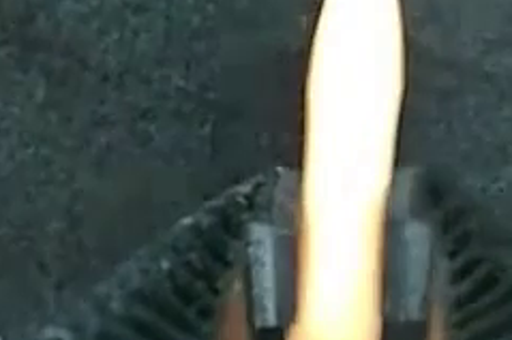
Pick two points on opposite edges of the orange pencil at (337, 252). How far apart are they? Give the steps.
Physical size: about 1.2 cm
Endpoints: (298, 249), (385, 256)
Apparent size = sqrt((385 - 298)^2 + (256 - 249)^2) = 87 px
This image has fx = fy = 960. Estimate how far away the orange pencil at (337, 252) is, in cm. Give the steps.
Distance = focal length * physical size / apparent size = 960 * 1.2 / 87 = 13.2 cm
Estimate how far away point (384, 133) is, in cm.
13.2
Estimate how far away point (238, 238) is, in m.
0.12
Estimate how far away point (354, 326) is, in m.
0.13
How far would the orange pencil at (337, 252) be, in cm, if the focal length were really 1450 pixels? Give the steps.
Distance = focal length * physical size / apparent size = 1450 * 1.2 / 87 = 20.0 cm
